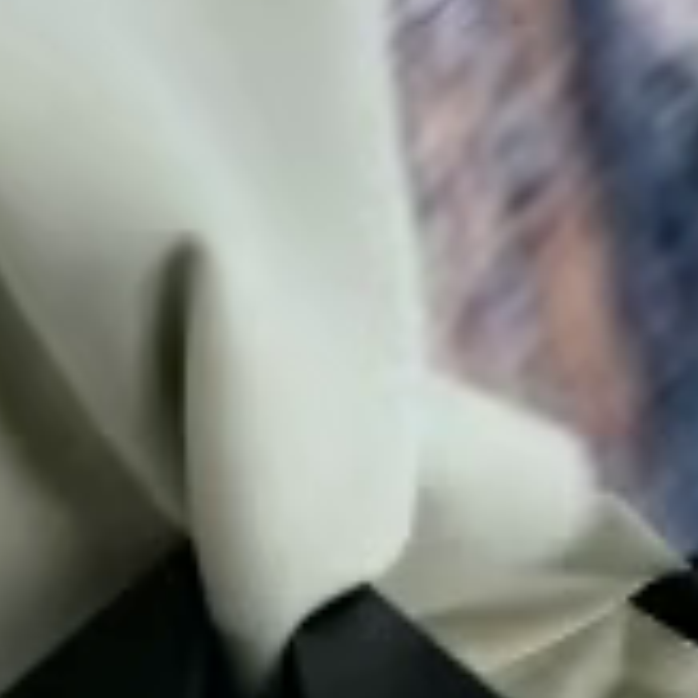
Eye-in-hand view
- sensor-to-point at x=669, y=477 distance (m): 0.516
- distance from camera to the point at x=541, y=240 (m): 0.495
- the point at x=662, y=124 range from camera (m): 0.527
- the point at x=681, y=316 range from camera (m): 0.524
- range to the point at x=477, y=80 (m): 0.487
